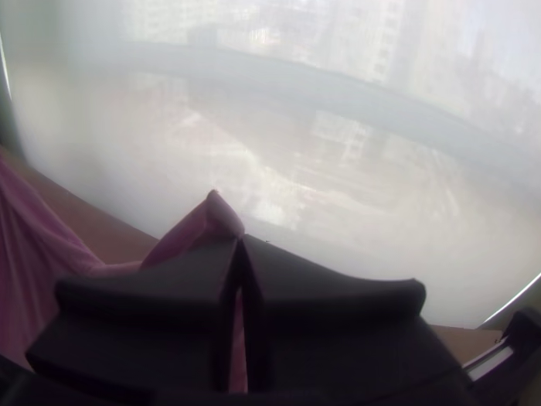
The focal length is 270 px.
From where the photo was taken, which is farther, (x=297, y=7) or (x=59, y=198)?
(x=59, y=198)

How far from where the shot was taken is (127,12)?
35.2 centimetres

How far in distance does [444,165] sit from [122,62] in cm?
64.8

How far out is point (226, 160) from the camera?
518 mm

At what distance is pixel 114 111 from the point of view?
0.520 metres

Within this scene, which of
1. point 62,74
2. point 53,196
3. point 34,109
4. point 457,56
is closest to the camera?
point 457,56

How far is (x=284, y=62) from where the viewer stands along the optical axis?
14.15 inches

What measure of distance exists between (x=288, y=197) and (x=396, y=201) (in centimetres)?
21.2

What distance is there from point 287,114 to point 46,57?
27.26 inches

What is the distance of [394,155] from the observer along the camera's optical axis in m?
0.399

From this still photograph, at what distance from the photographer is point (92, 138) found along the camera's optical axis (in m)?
0.599

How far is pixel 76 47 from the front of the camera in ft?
1.387

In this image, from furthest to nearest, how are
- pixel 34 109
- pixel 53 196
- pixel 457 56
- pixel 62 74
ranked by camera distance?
pixel 34 109 > pixel 62 74 > pixel 53 196 > pixel 457 56

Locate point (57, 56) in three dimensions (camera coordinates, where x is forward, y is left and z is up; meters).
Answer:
(0.448, 0.554, 0.371)

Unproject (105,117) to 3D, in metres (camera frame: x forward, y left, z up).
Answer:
(0.540, 0.406, 0.203)

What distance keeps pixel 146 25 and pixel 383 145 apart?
1.541 ft

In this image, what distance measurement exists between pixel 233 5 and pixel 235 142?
25.0 centimetres

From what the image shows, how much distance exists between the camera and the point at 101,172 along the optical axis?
677 millimetres

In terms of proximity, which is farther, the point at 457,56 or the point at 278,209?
the point at 278,209

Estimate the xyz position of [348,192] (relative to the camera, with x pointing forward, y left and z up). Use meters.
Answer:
(0.473, -0.144, 0.017)

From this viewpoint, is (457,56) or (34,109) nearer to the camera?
(457,56)

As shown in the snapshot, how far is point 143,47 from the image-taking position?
40.0 cm

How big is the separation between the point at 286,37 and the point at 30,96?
0.867 metres
